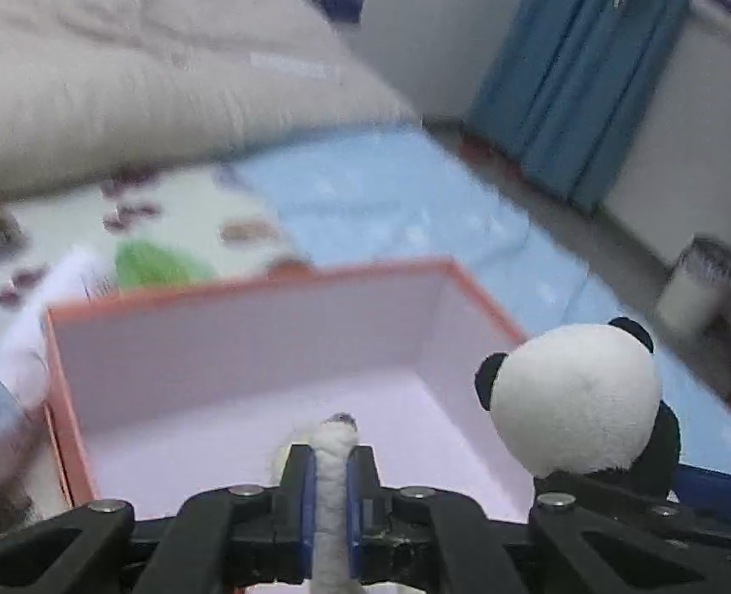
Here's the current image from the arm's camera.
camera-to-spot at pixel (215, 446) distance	0.43 metres
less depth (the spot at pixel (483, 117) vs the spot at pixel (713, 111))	the spot at pixel (713, 111)
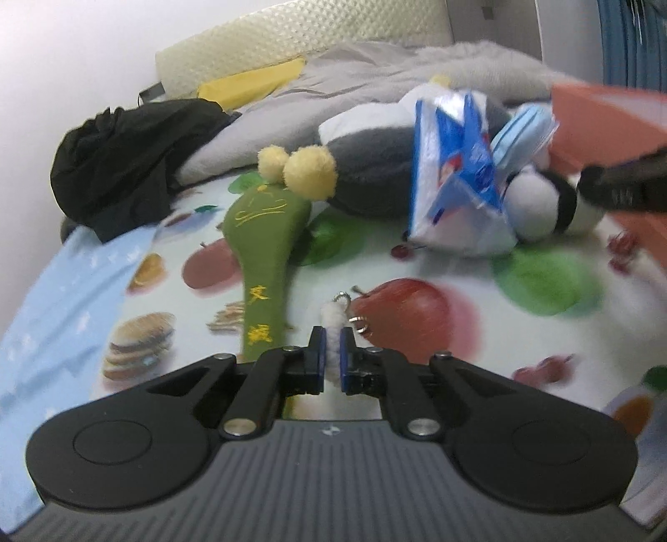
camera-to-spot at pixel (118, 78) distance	1.39 metres
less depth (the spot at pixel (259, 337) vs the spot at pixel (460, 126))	the spot at pixel (259, 337)
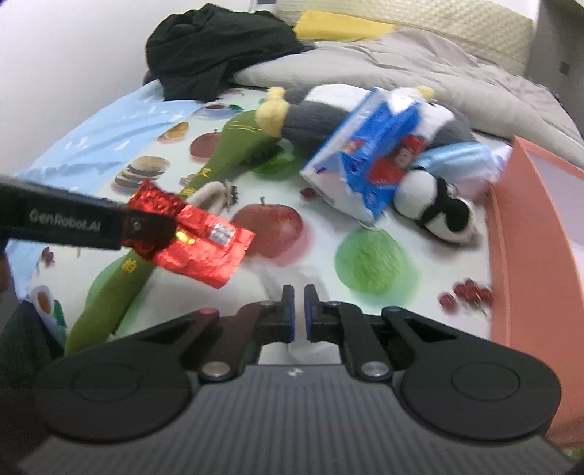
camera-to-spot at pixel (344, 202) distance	0.28 metres
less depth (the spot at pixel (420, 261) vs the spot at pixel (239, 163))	the spot at pixel (420, 261)
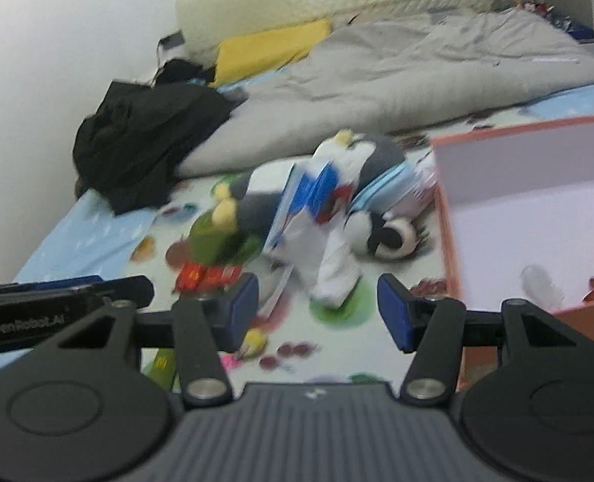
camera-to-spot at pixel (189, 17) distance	1.85 metres
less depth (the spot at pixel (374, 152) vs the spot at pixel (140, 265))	the spot at pixel (374, 152)
